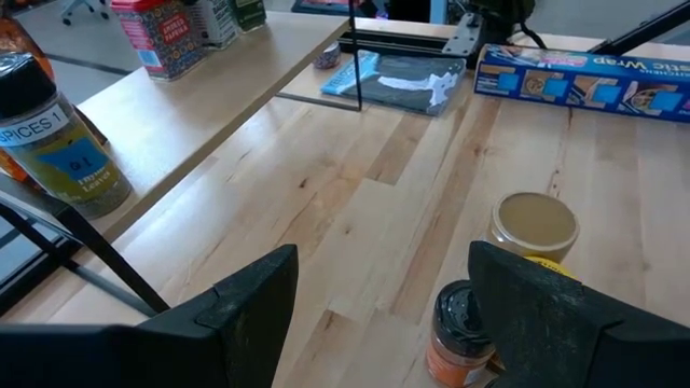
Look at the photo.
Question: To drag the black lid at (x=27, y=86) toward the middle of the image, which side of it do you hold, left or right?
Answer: Right

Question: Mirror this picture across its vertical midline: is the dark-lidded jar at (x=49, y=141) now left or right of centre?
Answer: Right

